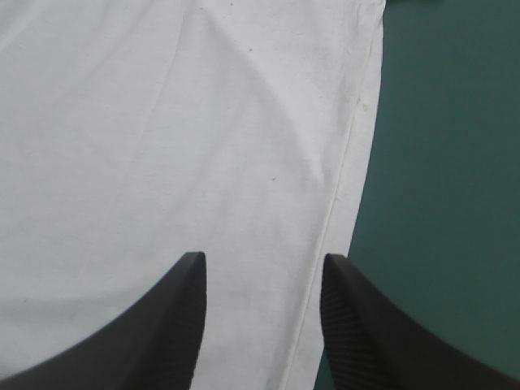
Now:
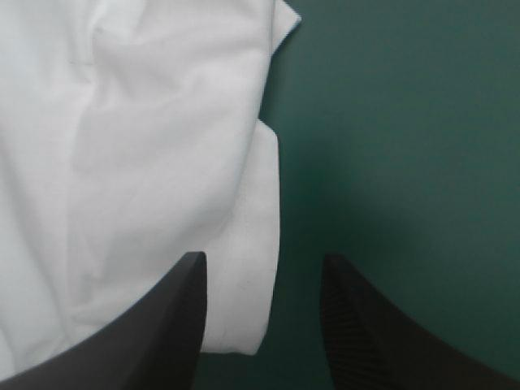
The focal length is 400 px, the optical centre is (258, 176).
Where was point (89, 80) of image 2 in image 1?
[328, 155]
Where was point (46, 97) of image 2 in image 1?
[298, 157]
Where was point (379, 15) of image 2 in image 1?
[513, 172]
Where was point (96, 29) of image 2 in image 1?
[339, 129]
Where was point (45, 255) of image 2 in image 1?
[267, 248]
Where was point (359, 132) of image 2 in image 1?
[492, 235]
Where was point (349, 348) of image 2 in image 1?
on the gripper
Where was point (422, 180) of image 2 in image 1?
out of view
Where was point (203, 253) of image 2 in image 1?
on the gripper
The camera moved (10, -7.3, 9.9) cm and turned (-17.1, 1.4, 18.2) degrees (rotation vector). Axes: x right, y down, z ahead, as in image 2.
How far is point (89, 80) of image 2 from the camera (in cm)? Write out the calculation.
In image 1: (328, 155)
Lens distortion: small
Without the rotation = (328, 155) rotated by (17.1, -1.4, -18.2) degrees = (292, 11)
Shift in x = 292 − 89 = 203 px
Pixels from centre = 292 − 258 = 34 px
Depth = (focal length × move right − pixels from centre × move ahead) / shift = (400 × 10 − 34 × 9.9) / 203 = (4000 − 336.6) / 203 = 3663.4 / 203 = 18.0 cm
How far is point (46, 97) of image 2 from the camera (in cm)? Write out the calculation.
In image 1: (298, 157)
Lens distortion: small
Without the rotation = (298, 157) rotated by (17.1, -1.4, -18.2) degrees = (262, 23)
Shift in x = 262 − 46 = 216 px
Pixels from centre = 262 − 258 = 4 px
Depth = (focal length × move right − pixels from centre × move ahead) / shift = (400 × 10 − 4 × 9.9) / 216 = (4000 − 39.6) / 216 = 3960.4 / 216 = 18.3 cm
